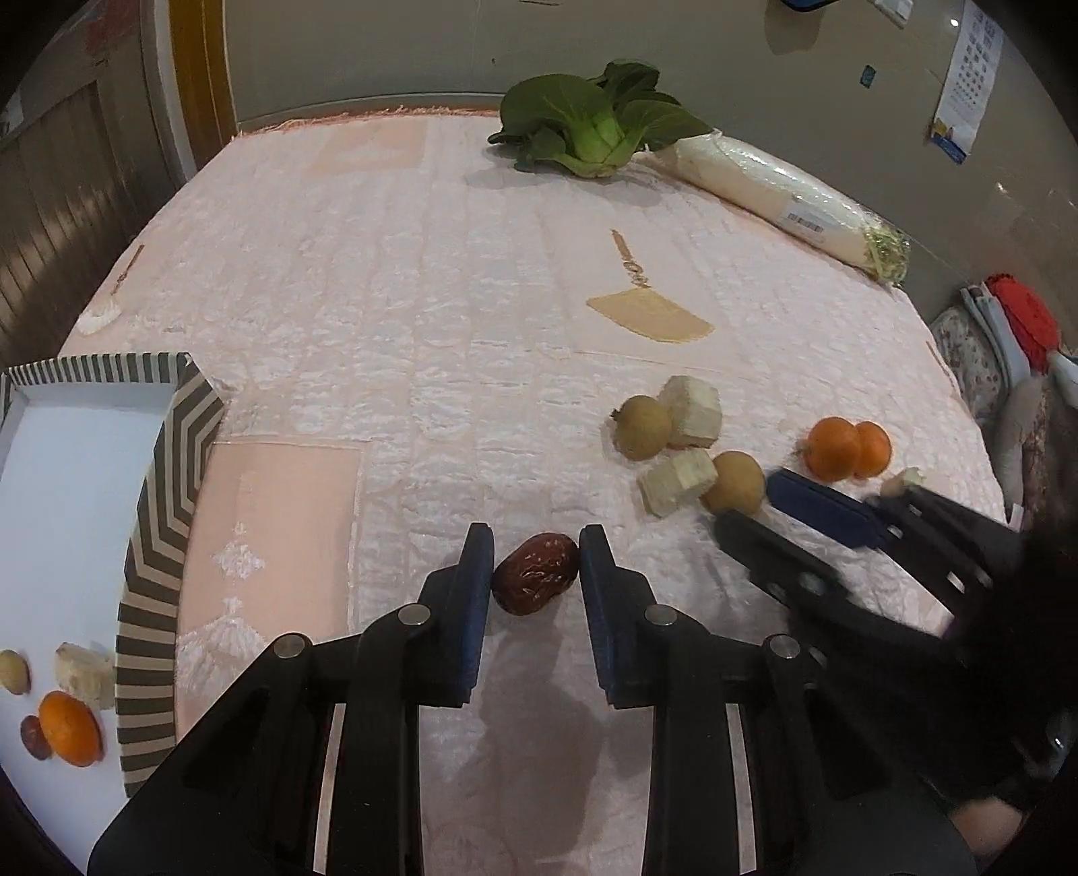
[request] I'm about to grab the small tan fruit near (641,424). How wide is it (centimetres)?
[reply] Roughly 2.6 cm
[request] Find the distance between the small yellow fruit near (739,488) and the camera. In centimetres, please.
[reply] Roughly 15.0 cm
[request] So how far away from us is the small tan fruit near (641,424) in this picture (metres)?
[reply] Roughly 0.159 m
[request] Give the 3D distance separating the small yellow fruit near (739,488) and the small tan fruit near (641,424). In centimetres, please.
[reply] Roughly 4.8 cm
